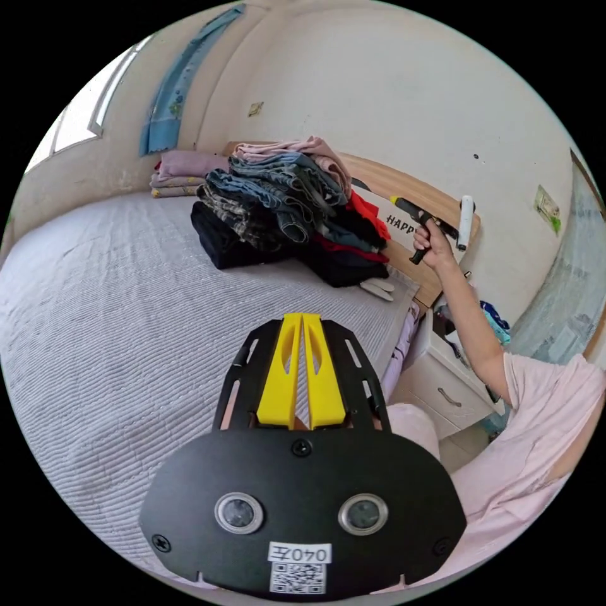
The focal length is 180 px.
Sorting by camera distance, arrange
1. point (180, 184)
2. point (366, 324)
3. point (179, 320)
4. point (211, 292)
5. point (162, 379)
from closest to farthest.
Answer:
point (162, 379) → point (179, 320) → point (211, 292) → point (366, 324) → point (180, 184)

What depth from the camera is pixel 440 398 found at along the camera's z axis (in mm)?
541

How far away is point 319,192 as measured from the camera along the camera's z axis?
0.463 metres

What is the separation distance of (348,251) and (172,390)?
616 millimetres

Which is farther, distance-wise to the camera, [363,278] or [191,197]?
[191,197]

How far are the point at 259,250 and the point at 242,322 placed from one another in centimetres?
29.9

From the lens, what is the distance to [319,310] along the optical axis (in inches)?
19.04

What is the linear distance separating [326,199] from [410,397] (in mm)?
825

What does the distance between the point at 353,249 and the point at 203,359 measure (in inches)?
21.98

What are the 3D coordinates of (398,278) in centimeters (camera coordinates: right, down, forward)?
(45.4, -14.9, 80.0)

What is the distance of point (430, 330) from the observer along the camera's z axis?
1.924 ft

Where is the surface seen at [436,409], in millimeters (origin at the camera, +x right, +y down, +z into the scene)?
(560, 433, 567)

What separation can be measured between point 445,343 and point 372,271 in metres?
0.419

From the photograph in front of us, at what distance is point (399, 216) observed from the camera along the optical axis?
2.400 ft

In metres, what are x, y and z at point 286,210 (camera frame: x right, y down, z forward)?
(-0.054, -0.270, 0.443)

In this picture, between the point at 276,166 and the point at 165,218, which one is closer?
the point at 276,166

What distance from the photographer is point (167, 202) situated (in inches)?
33.99

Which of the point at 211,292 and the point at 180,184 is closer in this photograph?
the point at 211,292

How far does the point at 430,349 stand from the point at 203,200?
3.199 ft

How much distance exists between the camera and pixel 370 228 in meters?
0.568

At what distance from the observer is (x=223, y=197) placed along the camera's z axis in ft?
1.630

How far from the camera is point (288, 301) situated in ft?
1.553

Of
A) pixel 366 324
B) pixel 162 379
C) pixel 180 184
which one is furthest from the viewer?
pixel 180 184
